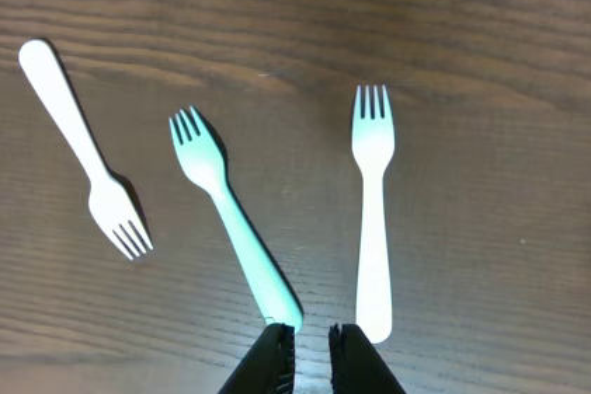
How far do you have to raise or lower the gripper, in its own frame, to point straight at the white handle at pixel 45,75? A rough figure will do.
Roughly 7 mm up.
distance gripper fingertips→the white fork at pixel 111,206? A rough figure will do.
Roughly 233 mm.
I want to know how far the white handle at pixel 45,75 is from the camera. A rough figure will do.
299 mm or so.
Where is the white handle at pixel 45,75 left-right relative to the gripper fingers, and how far? A rough figure will do.
Roughly 173 mm to the left for the white handle at pixel 45,75.
